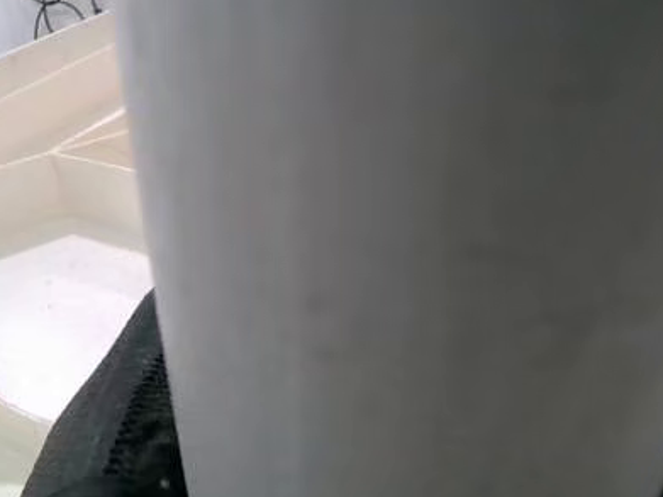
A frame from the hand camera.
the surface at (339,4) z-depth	1.7 inches.
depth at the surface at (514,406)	2.3 inches.
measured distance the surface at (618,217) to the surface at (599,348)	0.5 inches.
